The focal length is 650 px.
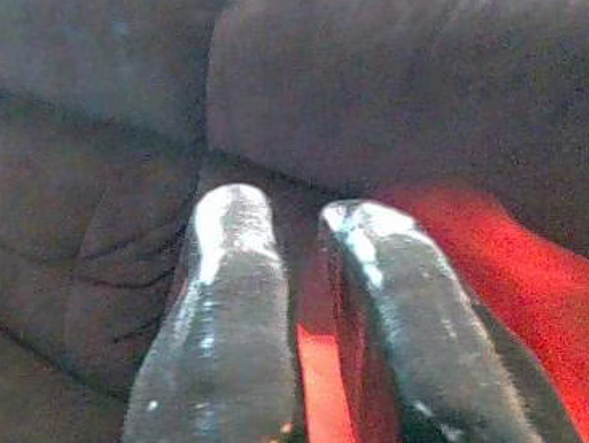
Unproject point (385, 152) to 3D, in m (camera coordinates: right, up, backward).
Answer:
(0.067, 0.051, -0.488)

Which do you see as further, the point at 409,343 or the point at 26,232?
the point at 26,232

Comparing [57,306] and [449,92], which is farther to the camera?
[57,306]

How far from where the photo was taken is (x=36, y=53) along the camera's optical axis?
2.391 feet

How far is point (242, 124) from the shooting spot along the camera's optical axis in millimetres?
580

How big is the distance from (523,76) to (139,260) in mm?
432

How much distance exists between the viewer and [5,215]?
31.47 inches

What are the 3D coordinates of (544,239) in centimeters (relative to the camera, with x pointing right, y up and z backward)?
(16.3, -1.2, -43.2)

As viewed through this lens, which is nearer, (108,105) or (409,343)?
(409,343)

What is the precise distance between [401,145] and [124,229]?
34.4 cm

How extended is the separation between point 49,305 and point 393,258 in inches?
29.82

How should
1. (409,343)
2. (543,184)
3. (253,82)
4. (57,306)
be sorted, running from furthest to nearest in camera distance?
(57,306) → (253,82) → (543,184) → (409,343)

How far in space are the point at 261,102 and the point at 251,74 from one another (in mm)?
26

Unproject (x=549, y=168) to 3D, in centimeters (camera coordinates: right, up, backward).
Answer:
(15.9, 3.3, -41.5)

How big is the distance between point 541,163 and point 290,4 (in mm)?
241

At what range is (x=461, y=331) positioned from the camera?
6.3 cm

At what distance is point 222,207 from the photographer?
90mm

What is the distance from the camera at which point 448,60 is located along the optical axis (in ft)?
1.465

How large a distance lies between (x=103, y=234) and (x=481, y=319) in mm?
682

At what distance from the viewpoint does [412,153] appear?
473 mm

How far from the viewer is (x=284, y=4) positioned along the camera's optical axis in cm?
53.5

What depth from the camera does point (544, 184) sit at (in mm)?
420

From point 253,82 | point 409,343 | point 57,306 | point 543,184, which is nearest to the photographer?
point 409,343
